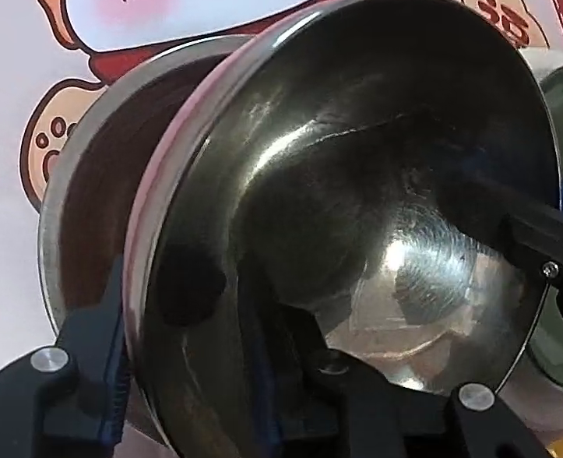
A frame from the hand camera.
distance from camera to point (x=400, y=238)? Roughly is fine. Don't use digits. sixteen centimetres
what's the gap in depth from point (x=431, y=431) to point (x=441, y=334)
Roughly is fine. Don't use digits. eight centimetres
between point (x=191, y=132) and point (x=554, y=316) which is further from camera point (x=554, y=316)
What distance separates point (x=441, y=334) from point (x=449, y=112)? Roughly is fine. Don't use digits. seven centimetres
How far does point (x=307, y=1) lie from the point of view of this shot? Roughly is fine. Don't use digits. twenty-four centimetres
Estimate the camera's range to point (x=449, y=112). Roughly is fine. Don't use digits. thirteen centimetres
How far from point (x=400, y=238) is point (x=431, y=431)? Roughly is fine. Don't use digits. nine centimetres
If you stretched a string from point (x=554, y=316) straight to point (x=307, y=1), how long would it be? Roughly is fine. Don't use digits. twenty centimetres
